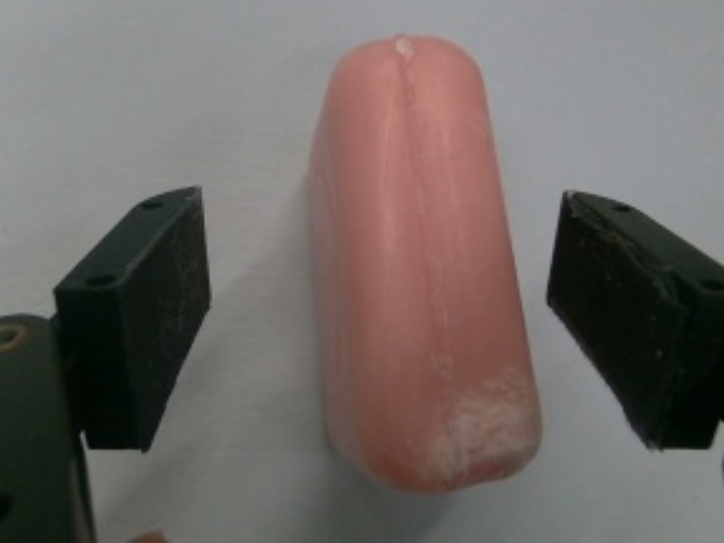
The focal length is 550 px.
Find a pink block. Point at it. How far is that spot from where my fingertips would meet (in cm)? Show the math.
Where the fingertips would meet: at (370, 216), depth ≈ 10.8 cm
Pink block: at (430, 380), depth ≈ 8.0 cm
Forward = object depth - fingertip depth = 8.0 - 10.8 = -2.8 cm
Right of the fingertips ≈ 0.8 cm
Down from the fingertips ≈ 2.5 cm
Total distance = sqrt(forward^2 + right^2 + down^2) = sqrt((-2.8)^2 + 0.8^2 + 2.5^2) = 3.8 cm
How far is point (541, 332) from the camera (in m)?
0.142
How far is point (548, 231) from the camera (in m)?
0.150
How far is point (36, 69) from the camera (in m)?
0.141
